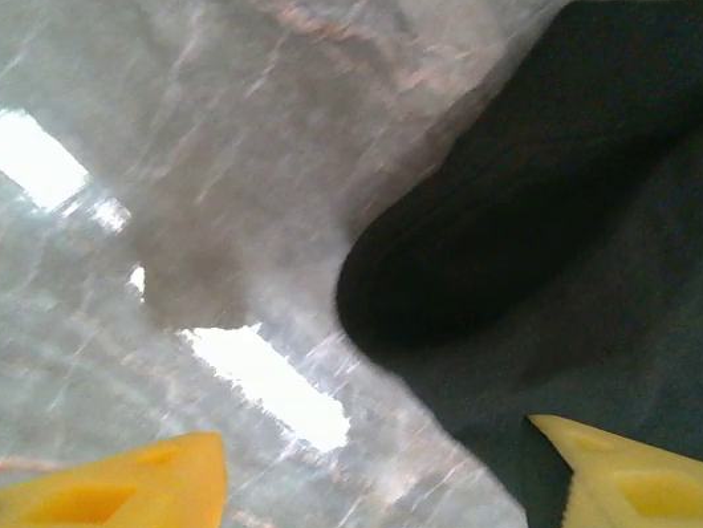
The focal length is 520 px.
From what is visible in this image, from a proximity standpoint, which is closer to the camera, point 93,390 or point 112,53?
point 112,53

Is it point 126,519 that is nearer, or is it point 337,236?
point 126,519

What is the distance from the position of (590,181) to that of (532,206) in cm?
1.3

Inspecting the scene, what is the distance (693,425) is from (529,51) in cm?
10.8

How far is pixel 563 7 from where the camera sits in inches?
3.48

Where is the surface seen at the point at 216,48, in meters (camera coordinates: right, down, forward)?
(-0.022, -0.036, 0.086)

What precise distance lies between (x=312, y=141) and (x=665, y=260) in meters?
0.08

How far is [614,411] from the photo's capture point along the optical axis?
0.13 metres

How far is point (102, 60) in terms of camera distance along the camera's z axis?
0.278ft

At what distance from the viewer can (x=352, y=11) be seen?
0.09 m

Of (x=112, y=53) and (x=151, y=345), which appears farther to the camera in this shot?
(x=151, y=345)

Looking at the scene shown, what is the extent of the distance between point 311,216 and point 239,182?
0.049 feet

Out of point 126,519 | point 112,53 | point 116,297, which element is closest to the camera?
point 126,519

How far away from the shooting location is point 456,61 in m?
0.09

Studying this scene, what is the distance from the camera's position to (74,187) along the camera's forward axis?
9.4 centimetres

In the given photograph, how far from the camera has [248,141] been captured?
0.307ft

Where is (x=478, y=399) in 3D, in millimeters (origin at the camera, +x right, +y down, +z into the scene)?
(29, 31, 118)

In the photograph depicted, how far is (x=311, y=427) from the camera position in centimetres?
12.7

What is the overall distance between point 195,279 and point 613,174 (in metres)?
0.09

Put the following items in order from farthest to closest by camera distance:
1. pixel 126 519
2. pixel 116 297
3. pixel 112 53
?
pixel 116 297
pixel 112 53
pixel 126 519

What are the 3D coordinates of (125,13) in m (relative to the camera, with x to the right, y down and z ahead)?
(-0.036, -0.040, 0.082)

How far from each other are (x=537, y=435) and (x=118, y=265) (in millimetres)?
82

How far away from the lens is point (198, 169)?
0.312ft
